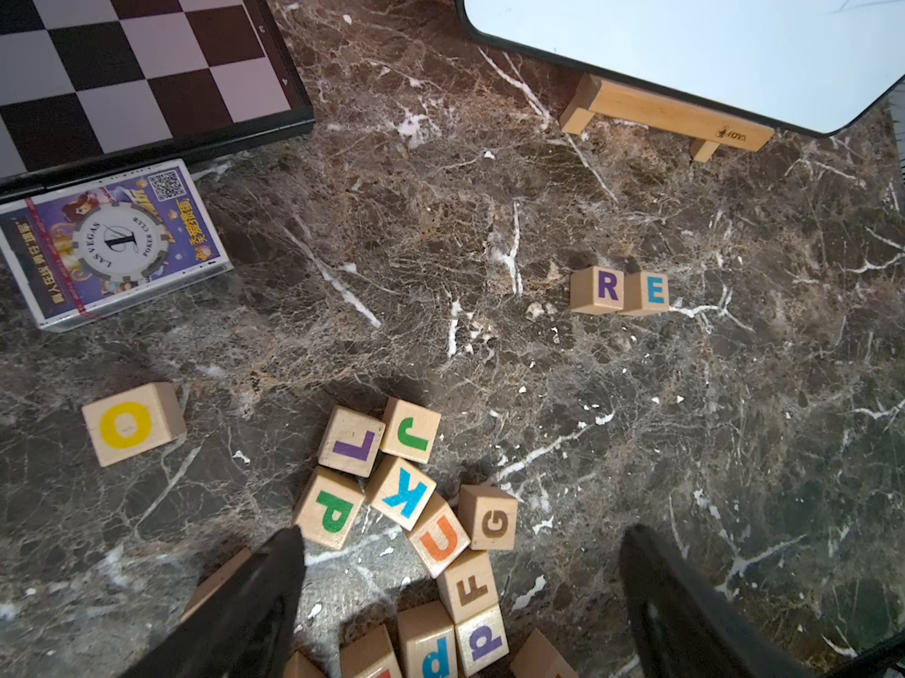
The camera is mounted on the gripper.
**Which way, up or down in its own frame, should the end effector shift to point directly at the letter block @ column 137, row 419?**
In the gripper's frame, pointing straight at the letter block @ column 137, row 419 requires the gripper to move down.

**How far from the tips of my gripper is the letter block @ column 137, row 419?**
The letter block @ column 137, row 419 sits 18.0 cm from the gripper's fingertips.

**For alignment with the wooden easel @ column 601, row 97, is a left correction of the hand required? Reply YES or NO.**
NO

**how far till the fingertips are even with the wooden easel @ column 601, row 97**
Looking down the gripper's axis, the fingertips are behind the wooden easel @ column 601, row 97 by 26.3 cm.

